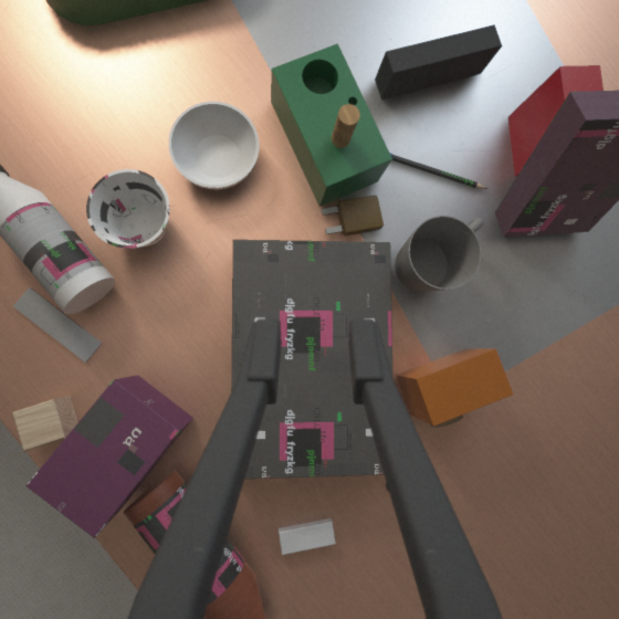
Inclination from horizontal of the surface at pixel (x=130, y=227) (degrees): 0
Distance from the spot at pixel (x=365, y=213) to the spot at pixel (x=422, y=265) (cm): 8.7
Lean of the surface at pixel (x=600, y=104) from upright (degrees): 67
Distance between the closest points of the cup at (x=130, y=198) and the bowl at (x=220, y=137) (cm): 2.8
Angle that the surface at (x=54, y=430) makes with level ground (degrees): 2
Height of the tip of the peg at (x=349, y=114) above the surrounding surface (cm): 4.8
